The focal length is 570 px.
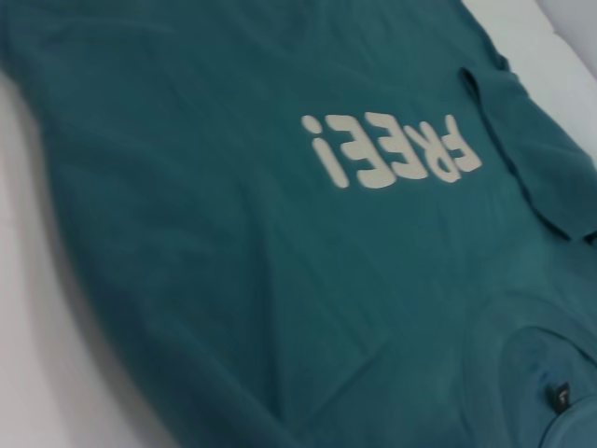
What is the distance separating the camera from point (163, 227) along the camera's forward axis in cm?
21.6

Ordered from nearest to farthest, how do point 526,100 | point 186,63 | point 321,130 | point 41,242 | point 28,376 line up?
point 28,376
point 41,242
point 186,63
point 321,130
point 526,100

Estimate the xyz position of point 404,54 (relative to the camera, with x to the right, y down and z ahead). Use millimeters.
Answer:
(88, -137, 451)

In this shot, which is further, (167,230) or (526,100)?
(526,100)

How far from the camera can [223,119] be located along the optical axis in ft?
0.899

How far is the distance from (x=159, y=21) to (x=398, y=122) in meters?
0.172

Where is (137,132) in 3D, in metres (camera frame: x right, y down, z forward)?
(-0.063, -0.039, 0.233)

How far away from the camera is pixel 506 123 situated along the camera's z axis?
491 mm

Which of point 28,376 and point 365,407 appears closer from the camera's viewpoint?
point 28,376

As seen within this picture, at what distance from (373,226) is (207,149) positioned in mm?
100

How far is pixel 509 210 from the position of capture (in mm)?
413

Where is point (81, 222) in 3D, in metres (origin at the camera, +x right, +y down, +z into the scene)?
(-0.074, -0.002, 0.200)

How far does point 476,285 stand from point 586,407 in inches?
3.67

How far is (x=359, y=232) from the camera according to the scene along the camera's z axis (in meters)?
0.292

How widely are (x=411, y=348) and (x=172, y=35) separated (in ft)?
0.636

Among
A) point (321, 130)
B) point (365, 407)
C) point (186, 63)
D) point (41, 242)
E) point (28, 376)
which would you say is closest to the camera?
point (28, 376)

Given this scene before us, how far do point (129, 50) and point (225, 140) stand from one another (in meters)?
0.058

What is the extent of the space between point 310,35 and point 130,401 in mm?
272

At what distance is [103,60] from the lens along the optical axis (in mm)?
245

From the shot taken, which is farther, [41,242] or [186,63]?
[186,63]

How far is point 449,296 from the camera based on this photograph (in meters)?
0.309

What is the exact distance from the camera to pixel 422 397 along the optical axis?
25.4 cm

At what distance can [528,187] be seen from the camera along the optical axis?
1.473ft
